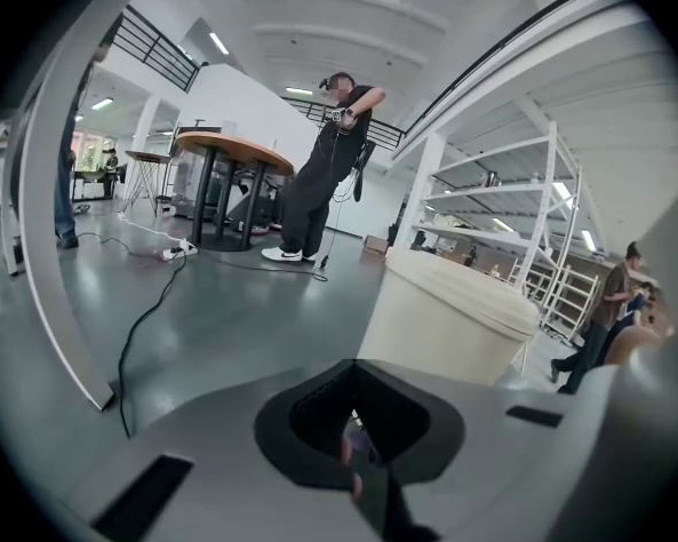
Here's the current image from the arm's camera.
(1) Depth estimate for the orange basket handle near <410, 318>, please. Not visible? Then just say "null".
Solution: null
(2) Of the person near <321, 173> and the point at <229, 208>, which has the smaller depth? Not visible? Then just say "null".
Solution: The person near <321, 173>
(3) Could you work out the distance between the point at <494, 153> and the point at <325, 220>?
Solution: About 1.751 m
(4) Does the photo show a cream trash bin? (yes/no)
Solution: Yes
